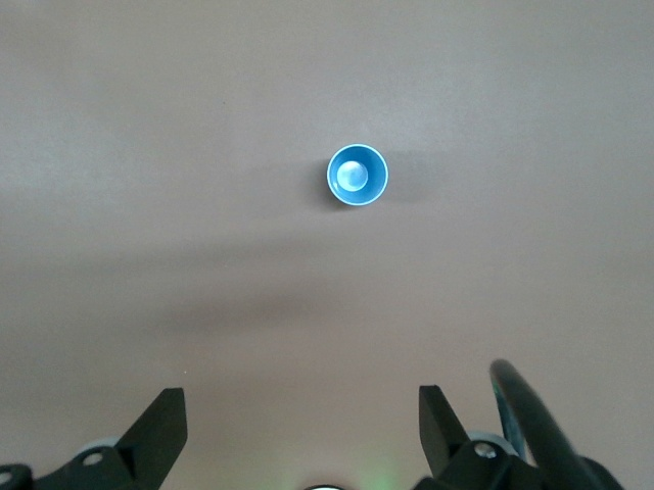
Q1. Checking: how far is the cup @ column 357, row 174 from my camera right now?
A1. 23.7 inches

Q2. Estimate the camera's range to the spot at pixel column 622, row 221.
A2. 24.5 inches

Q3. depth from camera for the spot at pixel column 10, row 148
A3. 24.0 inches

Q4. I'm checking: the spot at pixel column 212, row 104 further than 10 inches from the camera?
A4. yes

